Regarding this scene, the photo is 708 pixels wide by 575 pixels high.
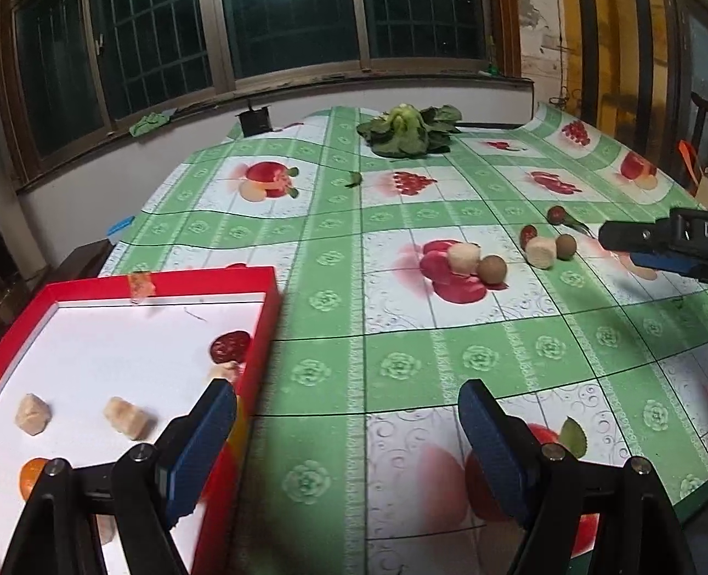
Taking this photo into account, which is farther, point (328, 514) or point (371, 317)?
point (371, 317)

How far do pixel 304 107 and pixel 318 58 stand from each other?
0.284 meters

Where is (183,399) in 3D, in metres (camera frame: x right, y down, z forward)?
(-0.098, 0.065, 0.170)

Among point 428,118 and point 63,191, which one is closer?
point 428,118

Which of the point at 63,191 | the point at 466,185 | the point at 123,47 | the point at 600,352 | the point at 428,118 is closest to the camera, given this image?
the point at 600,352

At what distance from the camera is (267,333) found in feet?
0.667

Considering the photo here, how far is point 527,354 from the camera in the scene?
184mm

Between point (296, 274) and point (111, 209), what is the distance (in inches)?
63.19

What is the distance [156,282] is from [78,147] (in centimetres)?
172.0

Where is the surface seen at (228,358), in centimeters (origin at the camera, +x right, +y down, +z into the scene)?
(-7.3, 4.1, 18.4)

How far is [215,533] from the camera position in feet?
0.325

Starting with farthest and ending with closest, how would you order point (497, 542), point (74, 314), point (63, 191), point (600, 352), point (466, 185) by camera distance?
point (63, 191) → point (466, 185) → point (74, 314) → point (600, 352) → point (497, 542)

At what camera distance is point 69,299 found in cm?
24.9

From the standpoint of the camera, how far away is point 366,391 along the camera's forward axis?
7.05 inches

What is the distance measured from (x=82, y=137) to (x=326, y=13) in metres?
1.341

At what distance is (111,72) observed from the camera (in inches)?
43.20

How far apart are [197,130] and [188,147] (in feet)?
0.286

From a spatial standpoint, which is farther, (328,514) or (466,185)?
(466,185)

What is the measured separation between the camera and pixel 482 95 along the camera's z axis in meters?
1.247

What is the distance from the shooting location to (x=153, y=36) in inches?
42.53

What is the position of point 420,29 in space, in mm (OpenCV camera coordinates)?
(325, -1231, 1247)

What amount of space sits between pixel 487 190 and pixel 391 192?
121mm

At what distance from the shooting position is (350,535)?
116 mm
